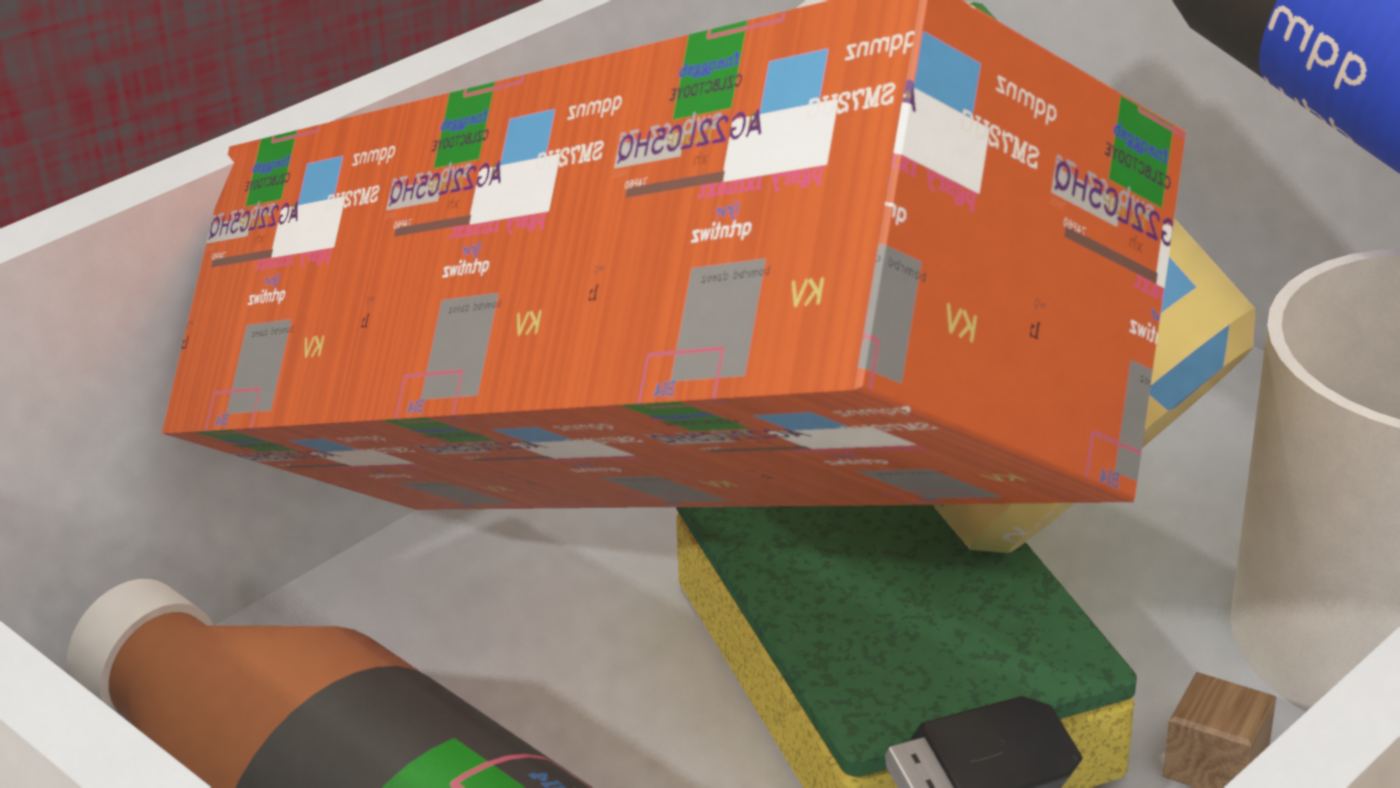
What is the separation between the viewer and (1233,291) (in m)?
0.490

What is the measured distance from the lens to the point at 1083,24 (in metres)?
0.646

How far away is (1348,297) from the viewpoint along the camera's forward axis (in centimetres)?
53.2

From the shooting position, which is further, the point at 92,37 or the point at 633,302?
the point at 92,37

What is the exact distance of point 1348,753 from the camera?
0.339m

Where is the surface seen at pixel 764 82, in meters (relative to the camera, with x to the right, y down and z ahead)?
(0.011, -0.052, 0.378)

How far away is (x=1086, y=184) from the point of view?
379 mm

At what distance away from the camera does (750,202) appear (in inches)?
14.64

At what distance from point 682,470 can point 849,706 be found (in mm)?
81

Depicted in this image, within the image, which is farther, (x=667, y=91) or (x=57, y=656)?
(x=57, y=656)

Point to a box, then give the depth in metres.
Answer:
(703, 278), 0.375 metres

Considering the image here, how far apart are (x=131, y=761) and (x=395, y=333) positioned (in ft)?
0.392

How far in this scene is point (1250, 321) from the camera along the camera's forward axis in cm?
49.1

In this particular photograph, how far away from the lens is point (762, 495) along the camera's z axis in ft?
1.449

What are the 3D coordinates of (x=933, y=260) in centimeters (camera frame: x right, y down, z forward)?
(3.6, -2.1, 35.3)

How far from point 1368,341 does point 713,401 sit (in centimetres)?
23.5

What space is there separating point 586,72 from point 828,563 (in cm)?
15.3

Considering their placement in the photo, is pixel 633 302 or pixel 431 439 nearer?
pixel 633 302
